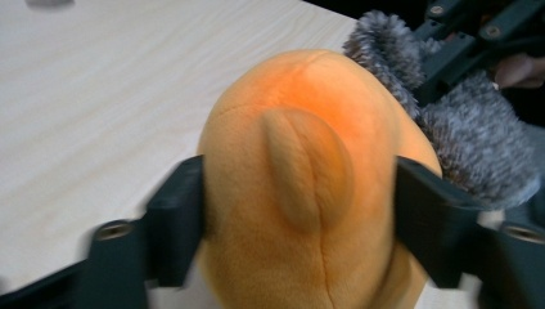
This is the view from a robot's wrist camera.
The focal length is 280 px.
- the spot at <76, 12> camera distance: 325 millimeters.
- the spot at <207, 171> camera distance: 86 millimeters.
- the spot at <158, 264> camera distance: 68 millimeters.
- the spot at <179, 27> camera distance: 330 millimeters.
